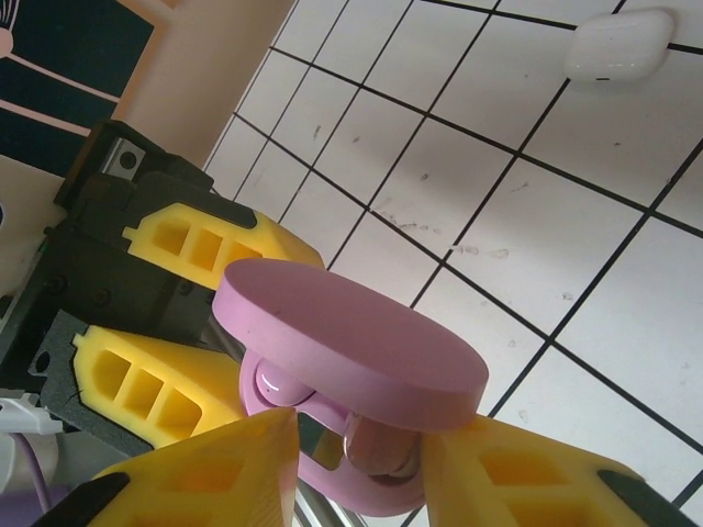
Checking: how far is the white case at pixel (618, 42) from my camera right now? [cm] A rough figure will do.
28 centimeters
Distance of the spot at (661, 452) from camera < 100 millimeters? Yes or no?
No
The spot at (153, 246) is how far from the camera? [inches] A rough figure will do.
5 inches
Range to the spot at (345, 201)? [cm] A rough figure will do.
43 centimeters
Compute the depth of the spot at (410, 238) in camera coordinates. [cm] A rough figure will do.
37 centimeters
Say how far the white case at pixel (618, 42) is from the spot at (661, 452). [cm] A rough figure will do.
25 centimeters
